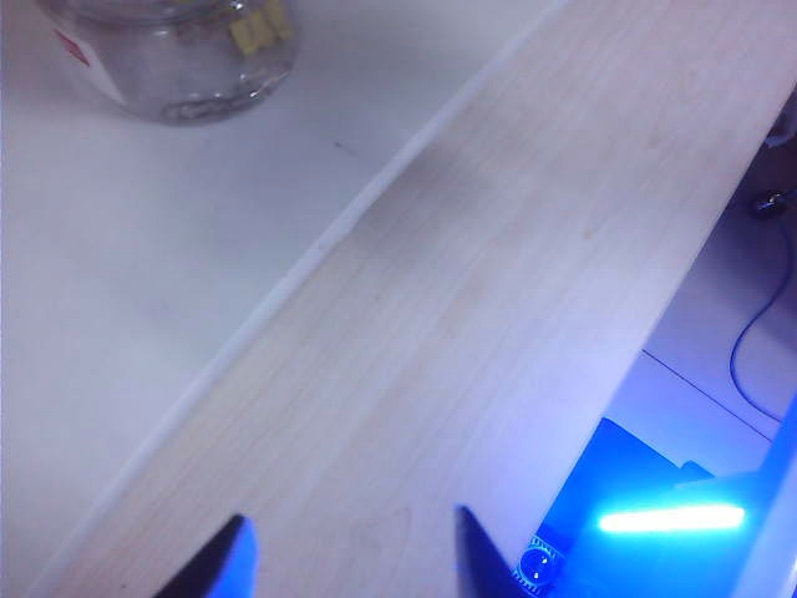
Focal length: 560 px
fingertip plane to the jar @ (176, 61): 8.1 inches
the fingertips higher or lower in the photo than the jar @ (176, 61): lower
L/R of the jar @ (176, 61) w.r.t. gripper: left
